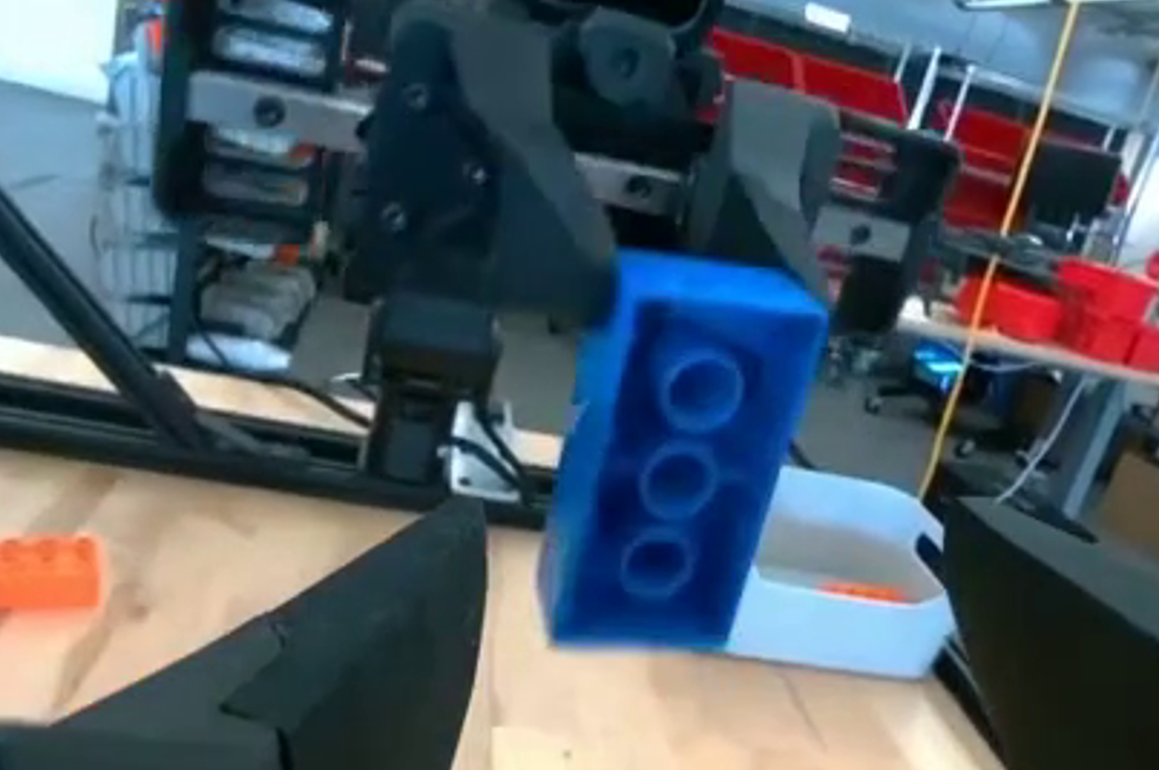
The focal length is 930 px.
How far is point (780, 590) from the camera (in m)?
0.549
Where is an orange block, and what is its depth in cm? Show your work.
Pixel: (35, 573)
Endpoints: (22, 539), (25, 611)
Size in the image = sqrt((25 - 22)^2 + (611 - 539)^2) = 72 px
Physical size ≈ 3.6 cm
Distance = focal length * physical size / size in the image = 930 * 3.6 / 72 = 46.5 cm
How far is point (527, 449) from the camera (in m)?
0.777
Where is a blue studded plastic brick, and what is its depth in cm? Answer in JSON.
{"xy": [700, 357], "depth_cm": 14.1}
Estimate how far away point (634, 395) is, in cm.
14.4
